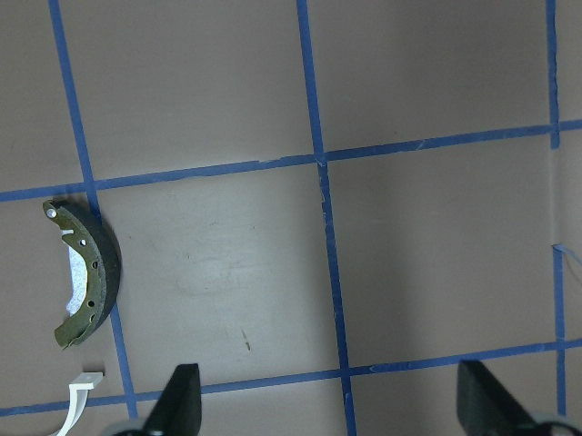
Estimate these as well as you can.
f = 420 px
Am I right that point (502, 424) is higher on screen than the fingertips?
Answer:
No.
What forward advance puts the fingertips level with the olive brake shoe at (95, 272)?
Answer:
26.8 centimetres from the fingertips.
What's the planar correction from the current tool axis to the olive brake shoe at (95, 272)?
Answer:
Move the gripper 21.8 centimetres to the left and 2.7 centimetres down.
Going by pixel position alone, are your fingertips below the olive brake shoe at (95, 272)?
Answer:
Yes.
